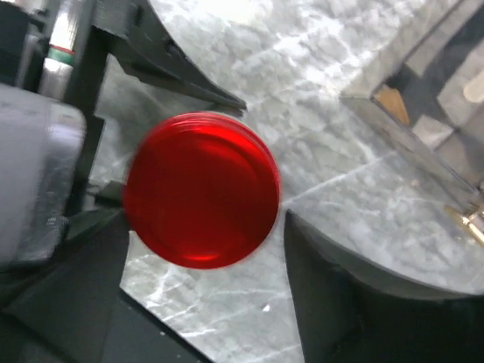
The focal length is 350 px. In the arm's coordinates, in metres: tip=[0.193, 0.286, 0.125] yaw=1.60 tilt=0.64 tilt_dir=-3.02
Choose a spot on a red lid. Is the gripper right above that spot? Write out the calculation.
Red lid: at (203, 188)
Spot straight below the gripper: (204, 220)
Error right in the picture ≈ 0.001 m
Error up in the picture ≈ 0.017 m
Picture right, in the arm's axes = (cos(yaw), sin(yaw)) = (cos(1.60), sin(1.60)) = (-0.029, 1.000)
Picture up, in the arm's axes = (-sin(yaw), cos(yaw)) = (-1.000, -0.029)
Move = error right * picture right + error up * picture up = 0.001 * (-0.029, 1.000) + 0.017 * (-1.000, -0.029) = (-0.017, 0.001) m
New position = tip + move = (0.193, 0.286) + (-0.017, 0.001) = (0.176, 0.287) m
Length of the move = sqrt((-0.017)^2 + 0.001^2) = 0.017 m
Lined up (within 0.02 m)? 0.017 < 0.02, so yes
